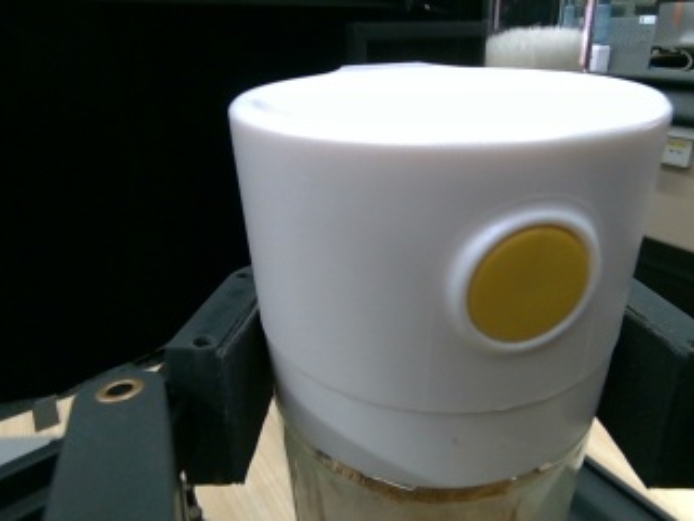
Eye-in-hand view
1. Between the spot at (315, 387) and the spot at (686, 35), which is at greater depth?
A. the spot at (686, 35)
B. the spot at (315, 387)
A.
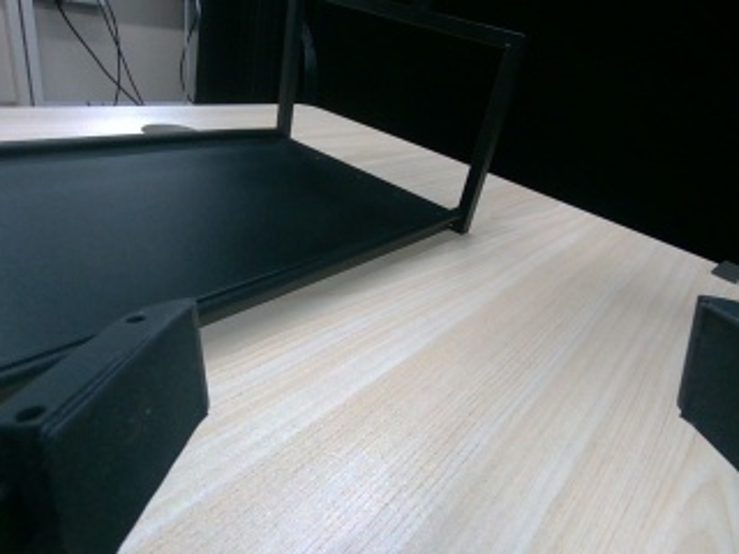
2. Between the spot at (98, 185) and the spot at (412, 197), which is at greater depth?
A. the spot at (412, 197)
B. the spot at (98, 185)
A.
